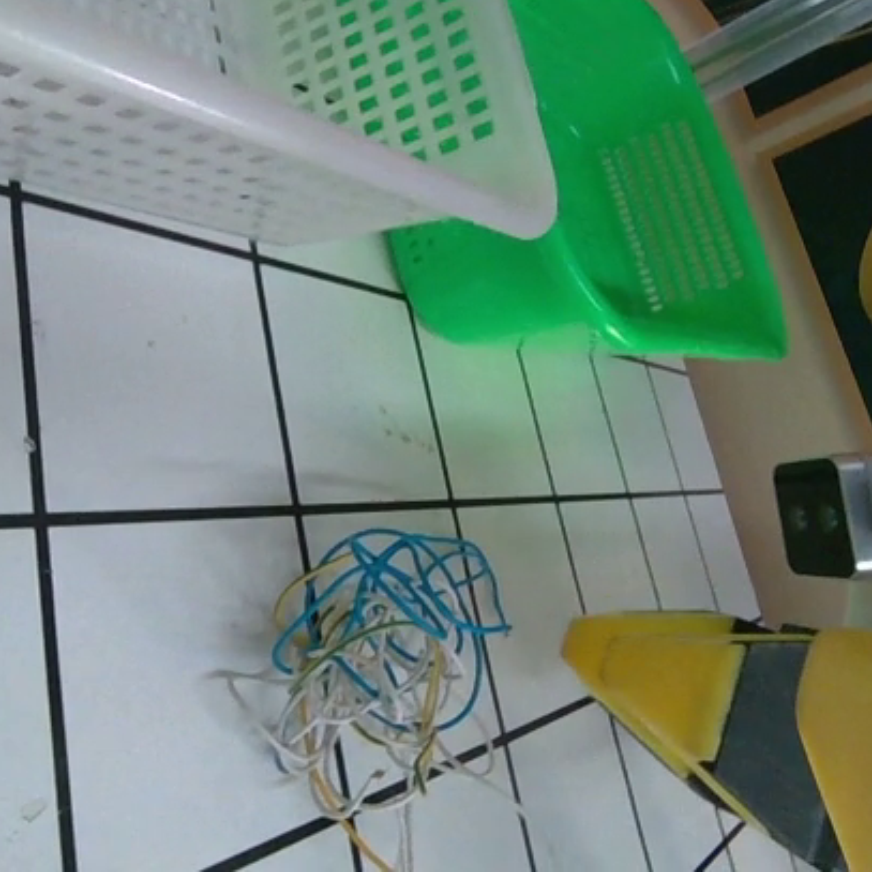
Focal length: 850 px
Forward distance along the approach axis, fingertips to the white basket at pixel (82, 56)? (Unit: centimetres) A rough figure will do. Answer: 9 cm
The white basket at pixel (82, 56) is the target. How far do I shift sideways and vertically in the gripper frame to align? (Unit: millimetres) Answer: 53 mm to the left; 54 mm up
